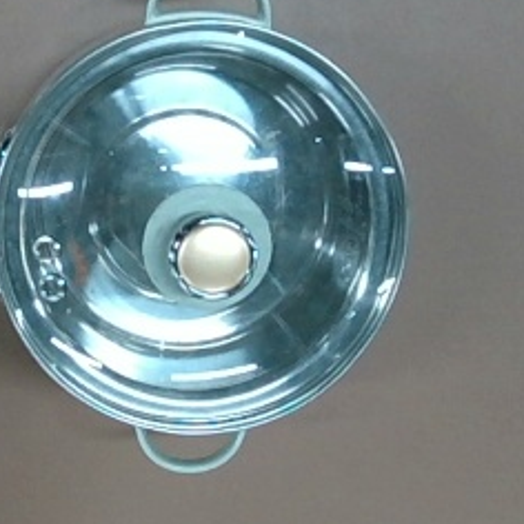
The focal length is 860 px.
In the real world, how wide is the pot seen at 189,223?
It measures about 240 millimeters.

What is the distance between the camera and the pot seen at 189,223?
Estimated at 449 millimeters.

